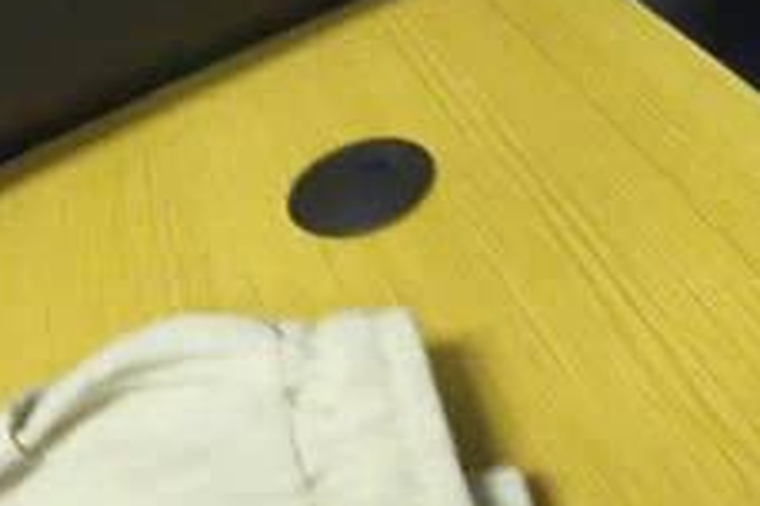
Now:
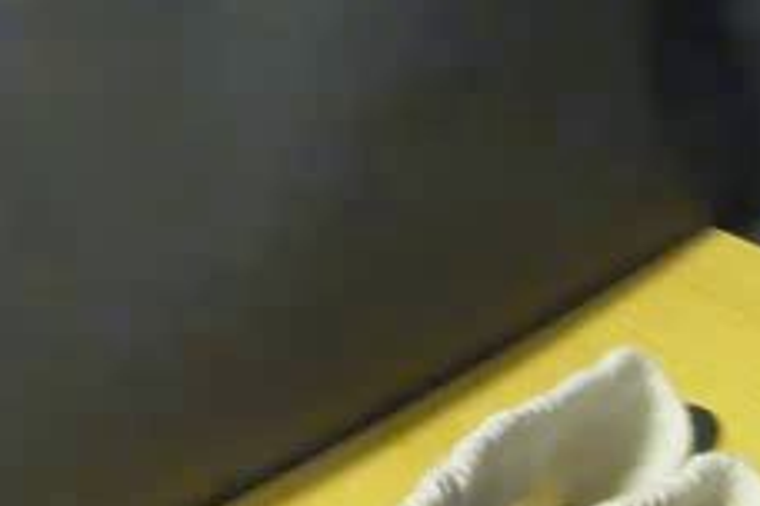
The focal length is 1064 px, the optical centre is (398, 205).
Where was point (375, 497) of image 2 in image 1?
[39, 216]
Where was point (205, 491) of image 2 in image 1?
out of view
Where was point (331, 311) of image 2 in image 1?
out of view
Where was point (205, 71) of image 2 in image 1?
out of view
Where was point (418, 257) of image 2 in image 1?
out of view
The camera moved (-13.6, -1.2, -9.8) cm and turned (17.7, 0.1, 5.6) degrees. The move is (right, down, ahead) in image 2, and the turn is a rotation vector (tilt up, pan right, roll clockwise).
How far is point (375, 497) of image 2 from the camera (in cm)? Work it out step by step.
Same point in image 1: (39, 216)
Lens distortion: too large to triangulate
Estimated depth ≈ 51.4 cm
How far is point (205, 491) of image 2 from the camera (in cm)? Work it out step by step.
Same point in image 1: out of view, so can't triangulate
Estimated depth ≈ 53.3 cm
